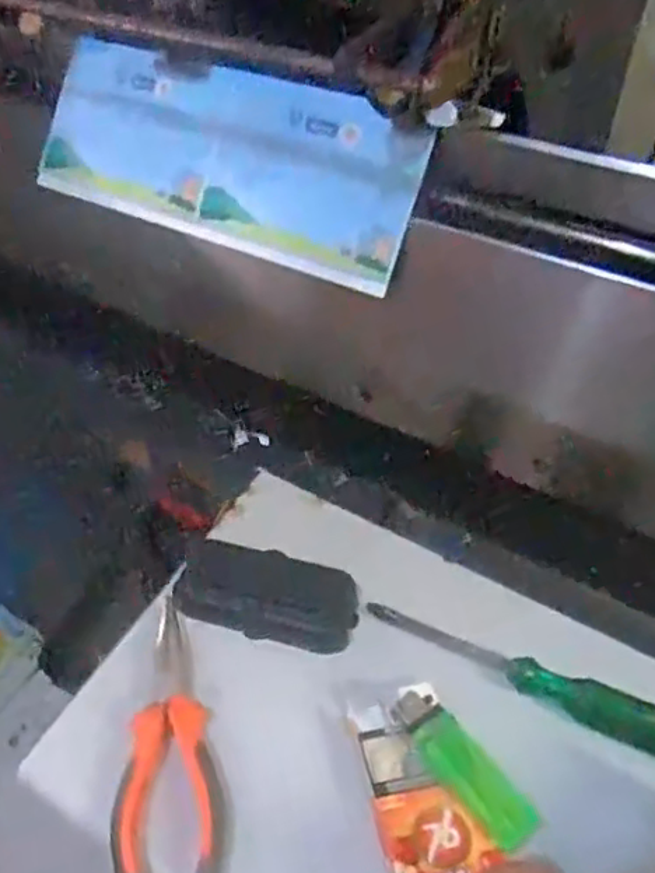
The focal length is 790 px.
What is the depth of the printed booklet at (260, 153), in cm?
57.3
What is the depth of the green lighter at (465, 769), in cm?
39.3
